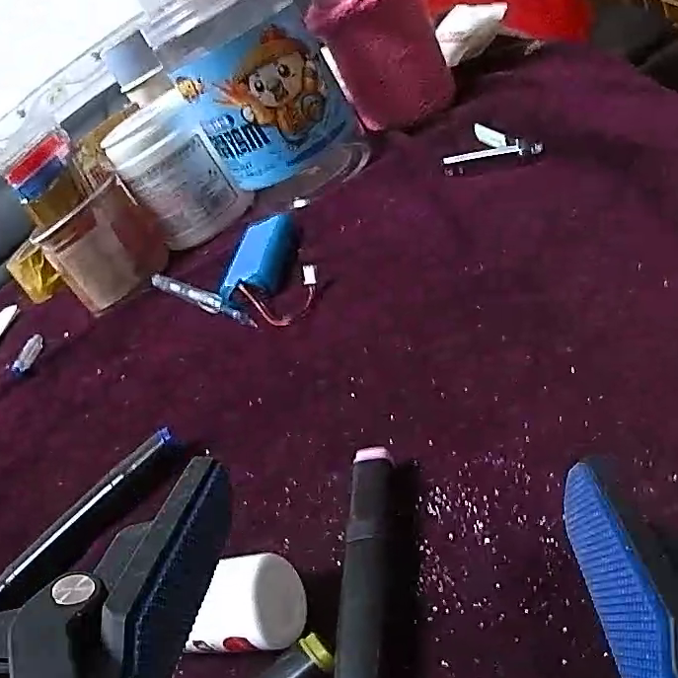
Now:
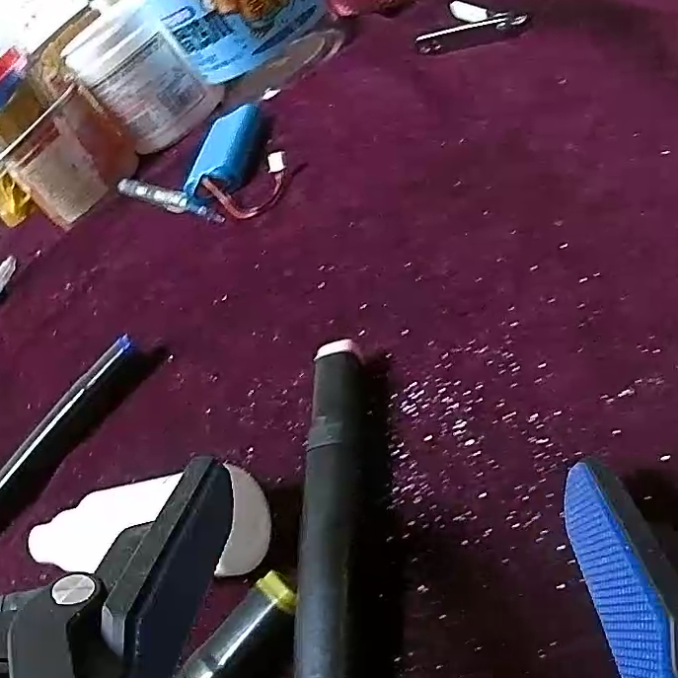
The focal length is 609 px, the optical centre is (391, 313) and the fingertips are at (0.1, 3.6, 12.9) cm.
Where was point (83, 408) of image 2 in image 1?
[120, 493]
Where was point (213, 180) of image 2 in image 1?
[248, 286]
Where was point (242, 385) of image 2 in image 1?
[278, 483]
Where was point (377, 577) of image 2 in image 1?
[403, 656]
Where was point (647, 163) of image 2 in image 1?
[644, 295]
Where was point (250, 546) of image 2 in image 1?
[288, 625]
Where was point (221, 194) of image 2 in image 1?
[256, 301]
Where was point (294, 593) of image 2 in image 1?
[329, 656]
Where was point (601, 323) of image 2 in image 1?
[602, 438]
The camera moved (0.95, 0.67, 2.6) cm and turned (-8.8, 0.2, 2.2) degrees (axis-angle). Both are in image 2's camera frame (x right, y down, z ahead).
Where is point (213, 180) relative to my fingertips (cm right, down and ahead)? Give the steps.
Same point in image 1: (248, 286)
Lens distortion: too large to triangulate
Depth by eye: about 30.2 cm
Right of the camera: about -9.3 cm
Down from the camera: about -7.0 cm
From the fingertips = (right, down, depth) - fingertips = (-9.3, -7.0, 30.2) - (0.1, 3.6, 12.9) = (-9.4, -10.6, 17.3) cm
Would closing now pinch that exact spot? no
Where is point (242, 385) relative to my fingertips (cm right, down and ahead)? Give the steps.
Same point in image 1: (278, 483)
Lens distortion: small
Corrected for the turn = (278, 483) rotated by (8.8, -0.2, -2.2) degrees = (284, 390)
Parallax in x = 284 - 242 = 42 px
Pixels from centre = 284 - 391 = -107 px
Depth = (focal length * move right - pixels from centre * move ahead) / parallax = (609 * 0.95 - (-107) * 2.6) / 42 = (578.55 - (-278.2)) / 42 = 856.75 / 42 = 20.4 cm
Right of the camera = (x - centre x) * depth / focal length = (242 - 391) * 20.4 / 609 = -5.0 cm
Down from the camera = (y - centre y) * depth / focal length = (385 - 313) * 20.4 / 609 = 2.4 cm
From the fingertips = (right, down, depth) - fingertips = (-5.0, 2.4, 20.4) - (0.1, 3.6, 12.9) = (-5.1, -1.2, 7.5) cm
Would closing now pinch that exact spot? no
